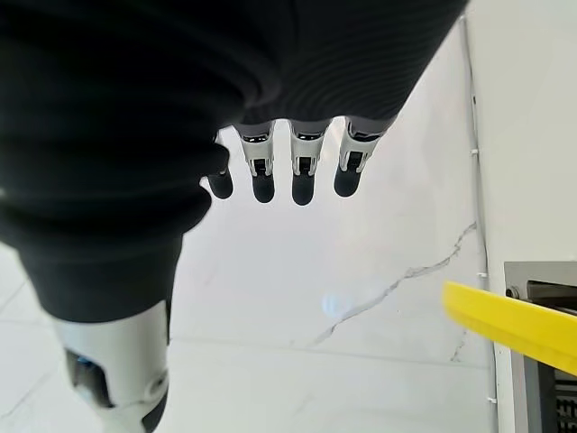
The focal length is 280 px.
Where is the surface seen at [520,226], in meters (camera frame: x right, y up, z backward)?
(0.301, 0.006, -0.345)

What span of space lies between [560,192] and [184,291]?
67.9 centimetres

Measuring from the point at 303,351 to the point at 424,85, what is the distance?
1.905 feet

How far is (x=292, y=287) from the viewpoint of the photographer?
0.61m

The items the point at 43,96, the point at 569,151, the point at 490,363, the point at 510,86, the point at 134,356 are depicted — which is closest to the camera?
the point at 43,96

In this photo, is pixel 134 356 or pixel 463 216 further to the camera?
pixel 463 216

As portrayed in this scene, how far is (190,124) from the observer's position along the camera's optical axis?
0.06m

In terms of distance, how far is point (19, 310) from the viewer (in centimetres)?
70.2

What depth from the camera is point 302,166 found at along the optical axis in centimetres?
18.4

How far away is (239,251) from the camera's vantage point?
0.66 metres

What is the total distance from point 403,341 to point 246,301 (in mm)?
327

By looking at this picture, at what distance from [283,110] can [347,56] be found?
26 millimetres

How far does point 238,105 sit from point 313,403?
646 millimetres

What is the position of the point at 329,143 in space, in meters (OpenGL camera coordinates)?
(0.119, 0.188, -0.605)

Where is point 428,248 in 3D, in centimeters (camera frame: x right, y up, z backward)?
(28.9, -3.1, -53.0)

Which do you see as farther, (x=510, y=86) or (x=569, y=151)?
(x=510, y=86)

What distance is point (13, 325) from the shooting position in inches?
27.90

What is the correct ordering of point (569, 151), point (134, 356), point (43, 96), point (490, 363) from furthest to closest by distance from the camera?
point (490, 363) > point (569, 151) > point (134, 356) > point (43, 96)

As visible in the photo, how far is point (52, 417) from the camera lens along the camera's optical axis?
64.4 centimetres

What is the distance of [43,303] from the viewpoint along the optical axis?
61mm

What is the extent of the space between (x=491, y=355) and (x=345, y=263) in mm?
286

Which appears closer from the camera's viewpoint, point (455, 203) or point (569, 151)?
point (569, 151)

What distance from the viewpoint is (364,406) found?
55.2 centimetres
